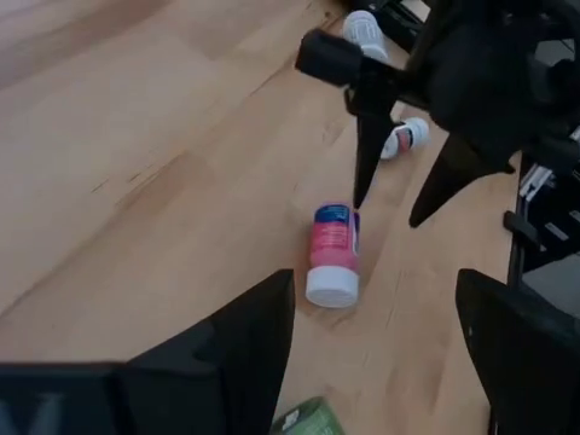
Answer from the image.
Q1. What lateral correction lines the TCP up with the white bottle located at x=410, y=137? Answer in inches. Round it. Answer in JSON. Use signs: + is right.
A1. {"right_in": 2}

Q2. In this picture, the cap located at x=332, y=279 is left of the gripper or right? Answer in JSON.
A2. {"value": "left"}

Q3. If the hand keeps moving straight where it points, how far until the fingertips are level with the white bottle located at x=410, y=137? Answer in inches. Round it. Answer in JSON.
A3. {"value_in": 13}

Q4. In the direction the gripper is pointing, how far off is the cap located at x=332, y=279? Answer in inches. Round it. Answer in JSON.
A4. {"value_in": 6}

